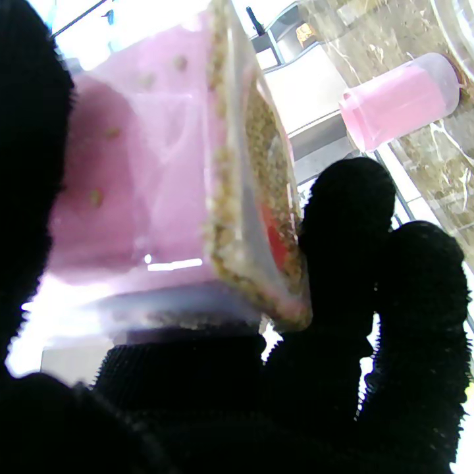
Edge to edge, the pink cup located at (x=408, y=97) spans 2.3 inches.
